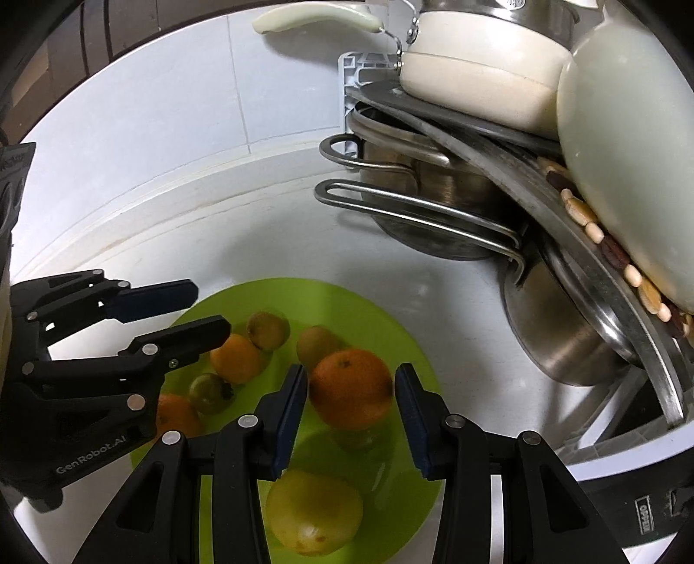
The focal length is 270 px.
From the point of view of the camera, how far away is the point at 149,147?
219mm

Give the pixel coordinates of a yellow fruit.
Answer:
(315, 512)

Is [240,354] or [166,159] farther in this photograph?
[166,159]

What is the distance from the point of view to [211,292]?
221mm

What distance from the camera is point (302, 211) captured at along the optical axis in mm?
287

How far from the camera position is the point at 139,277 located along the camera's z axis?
0.23m

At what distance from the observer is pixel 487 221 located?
17.3 centimetres

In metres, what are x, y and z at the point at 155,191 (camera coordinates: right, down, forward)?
(-0.255, -0.140, 0.260)

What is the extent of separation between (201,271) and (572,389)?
1.188 feet

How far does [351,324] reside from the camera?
184 mm

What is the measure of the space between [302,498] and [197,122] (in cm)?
36.3

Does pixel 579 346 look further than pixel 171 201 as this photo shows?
No

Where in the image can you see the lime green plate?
(373,313)

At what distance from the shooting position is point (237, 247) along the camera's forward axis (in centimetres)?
25.5

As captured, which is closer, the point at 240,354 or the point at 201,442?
the point at 201,442

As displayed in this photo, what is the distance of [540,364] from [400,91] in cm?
25.9

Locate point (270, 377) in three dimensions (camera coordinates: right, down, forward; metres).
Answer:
(-0.055, 0.054, 0.172)

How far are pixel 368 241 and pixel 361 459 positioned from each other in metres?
0.19

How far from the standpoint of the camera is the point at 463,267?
0.775 feet
